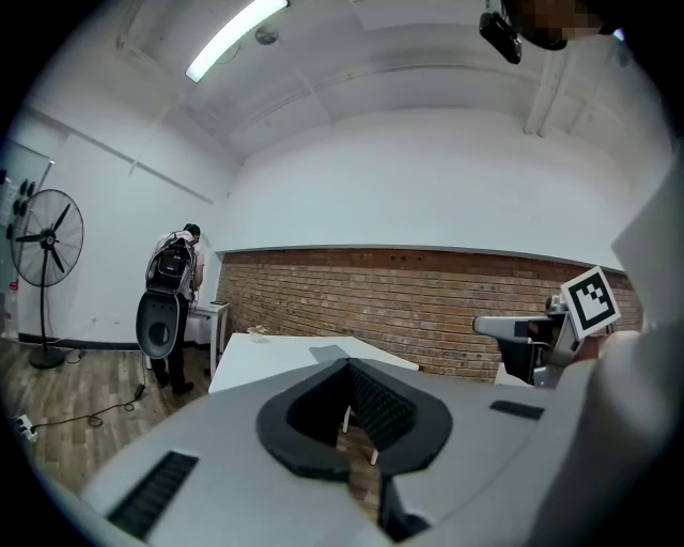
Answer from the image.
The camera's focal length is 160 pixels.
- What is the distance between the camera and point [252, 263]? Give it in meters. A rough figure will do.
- 1.78 meters.
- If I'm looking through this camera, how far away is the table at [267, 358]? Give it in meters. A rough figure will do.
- 0.58 meters.
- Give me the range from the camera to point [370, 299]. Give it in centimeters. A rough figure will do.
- 117 centimeters.
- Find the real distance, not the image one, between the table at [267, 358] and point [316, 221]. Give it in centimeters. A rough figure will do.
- 110 centimeters.
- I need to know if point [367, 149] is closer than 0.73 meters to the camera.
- No.
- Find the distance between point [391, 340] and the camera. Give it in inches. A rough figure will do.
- 42 inches.
